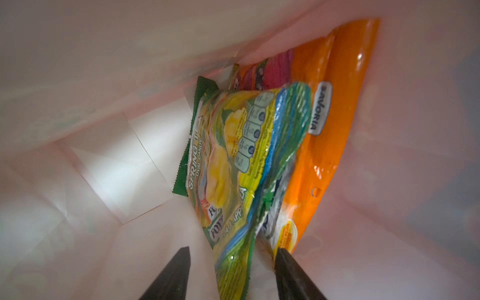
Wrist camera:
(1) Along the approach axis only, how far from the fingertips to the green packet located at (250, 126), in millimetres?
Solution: Roughly 24 mm ahead of the tips.
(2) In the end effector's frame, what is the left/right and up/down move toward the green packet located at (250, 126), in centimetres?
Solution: Move 1.1 cm to the right and 6.2 cm up.
